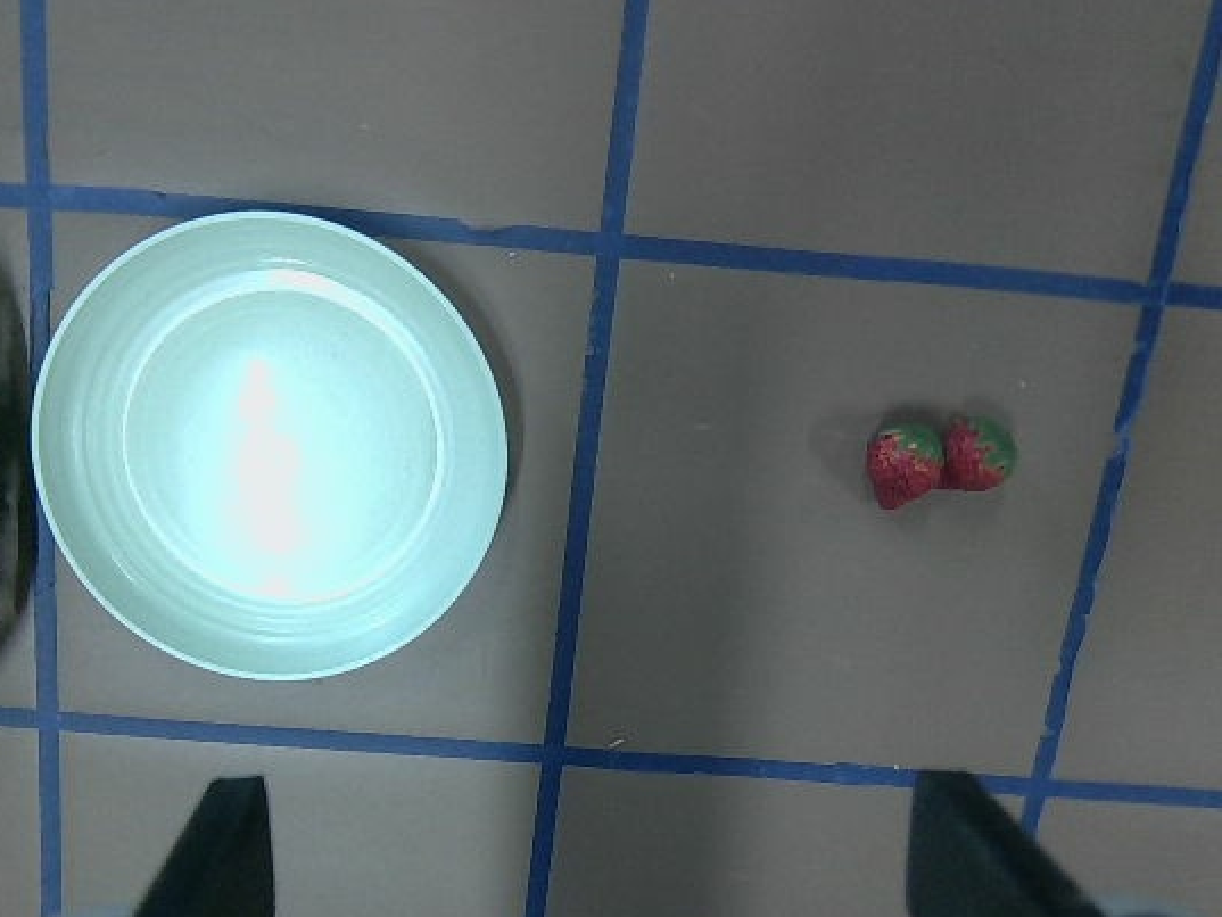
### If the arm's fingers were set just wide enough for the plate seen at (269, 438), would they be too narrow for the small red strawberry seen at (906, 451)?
no

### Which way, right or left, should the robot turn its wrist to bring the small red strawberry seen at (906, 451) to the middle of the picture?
right

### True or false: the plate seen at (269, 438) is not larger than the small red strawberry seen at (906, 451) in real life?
false

